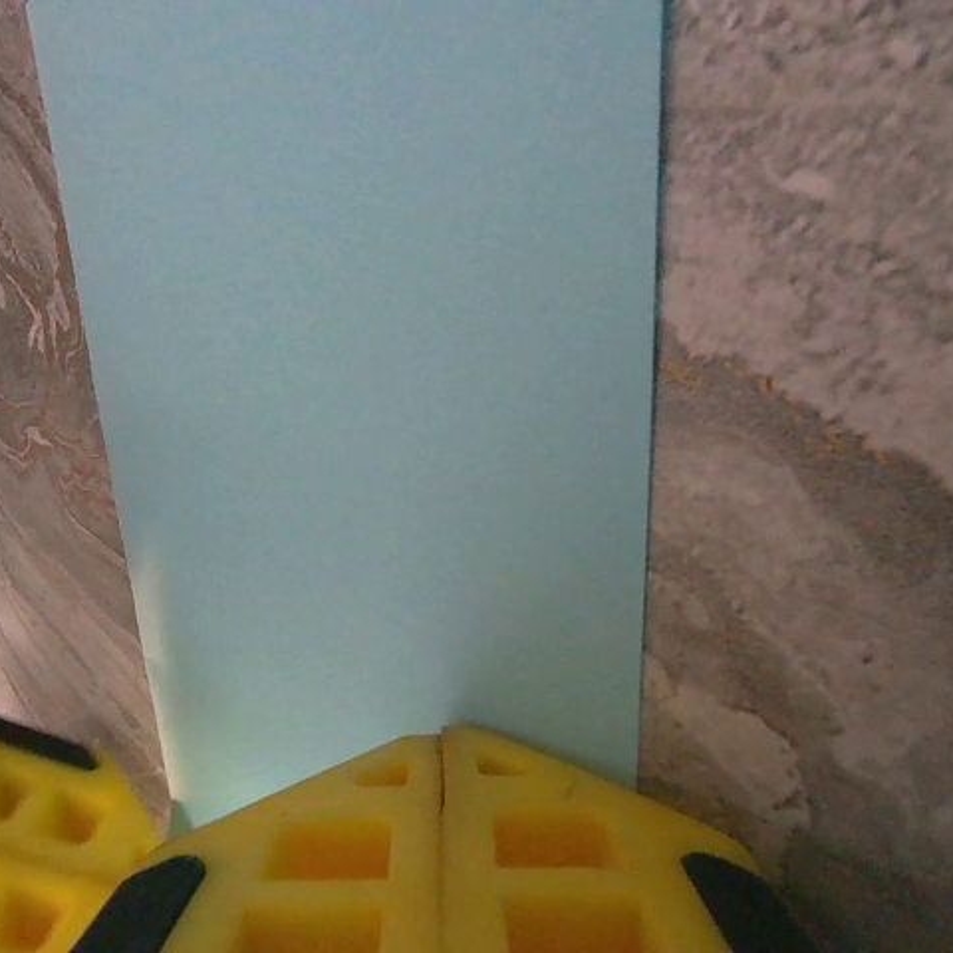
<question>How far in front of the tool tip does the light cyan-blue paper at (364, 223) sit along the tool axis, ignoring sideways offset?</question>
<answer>Around 2.0 cm</answer>
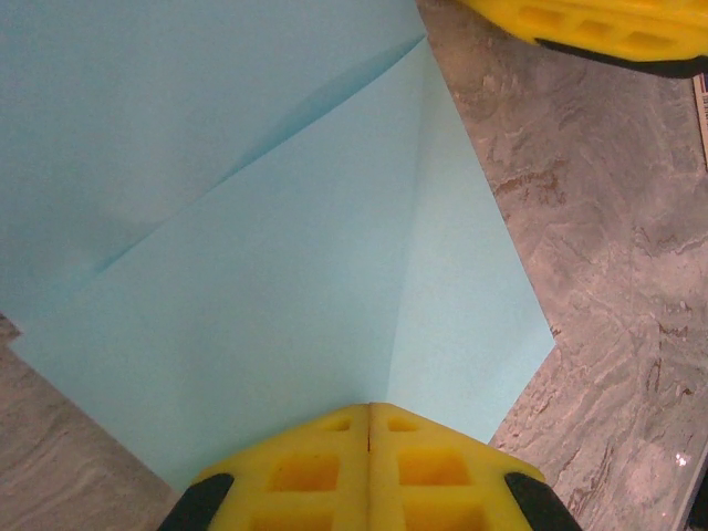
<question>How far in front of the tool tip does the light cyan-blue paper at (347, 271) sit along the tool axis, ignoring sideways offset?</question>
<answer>Around 1.3 cm</answer>
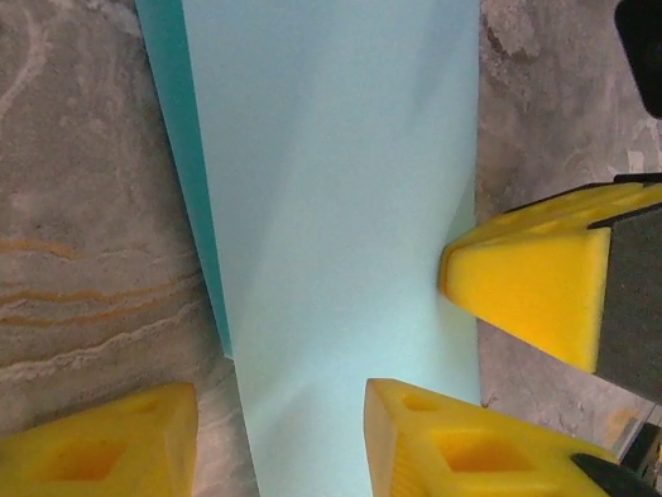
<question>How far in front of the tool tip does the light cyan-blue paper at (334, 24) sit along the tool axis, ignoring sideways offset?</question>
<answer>Around 4.4 cm</answer>
